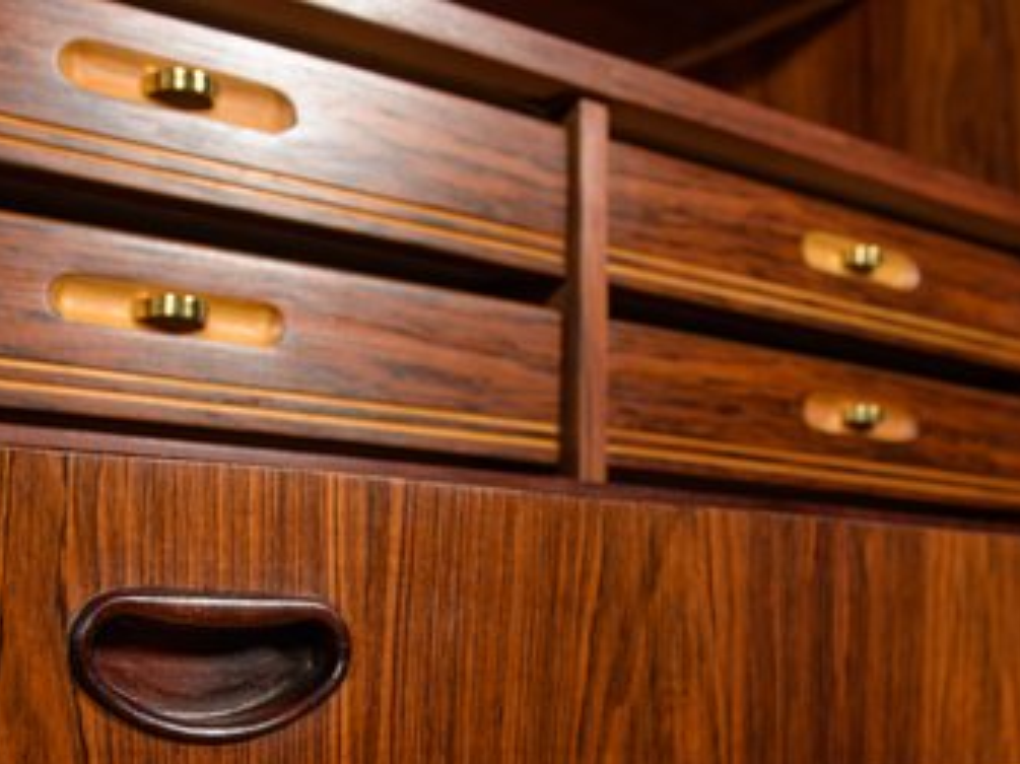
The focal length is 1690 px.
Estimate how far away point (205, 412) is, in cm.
79.3
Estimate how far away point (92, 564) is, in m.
0.53
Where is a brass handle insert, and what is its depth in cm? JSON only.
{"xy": [860, 418], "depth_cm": 107.5}
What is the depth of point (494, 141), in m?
0.88
